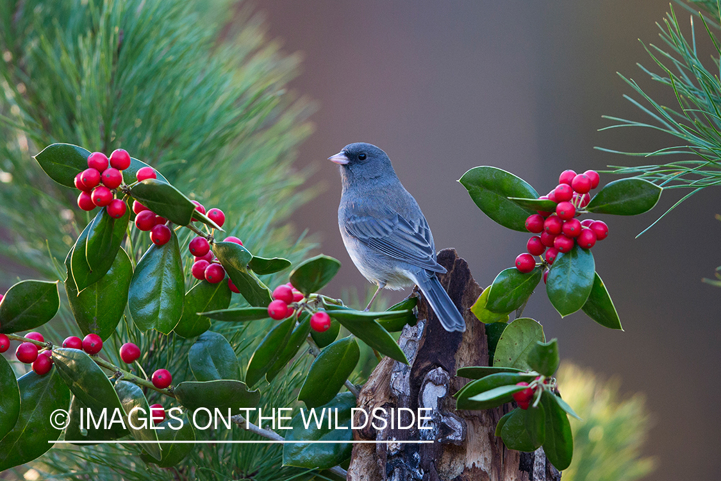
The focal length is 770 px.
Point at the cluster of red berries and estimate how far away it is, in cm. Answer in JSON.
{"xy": [563, 220], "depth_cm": 49.9}
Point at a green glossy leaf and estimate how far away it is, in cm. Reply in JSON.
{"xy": [157, 288], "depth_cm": 48.8}
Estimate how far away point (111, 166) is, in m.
0.487
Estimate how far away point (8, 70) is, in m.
0.738
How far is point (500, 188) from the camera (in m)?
0.511
